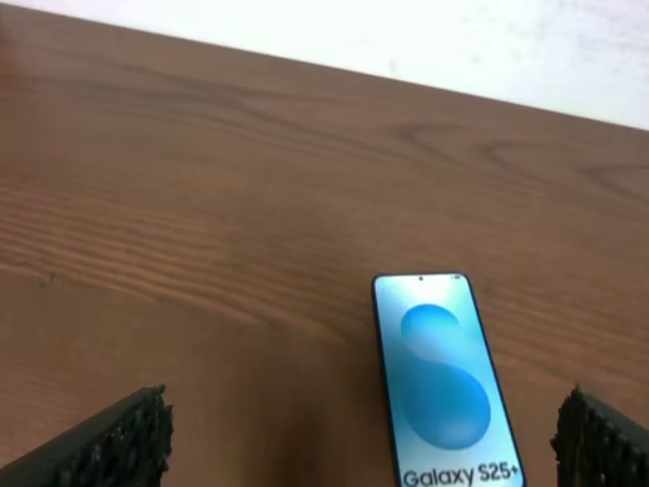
Would panning the wrist camera slightly right bring the phone nearer the image centre? Yes.
To open up the sideways distance to the phone, should the arm shift right or left as seen by the wrist camera? Left.
Would the part of the wooden side board at [161, 192] survive a crop that discards the left half of the image? No.
If every pixel's y were replaced by height minus y, which side would the wooden side board at [161, 192] land on, right or left? Left.
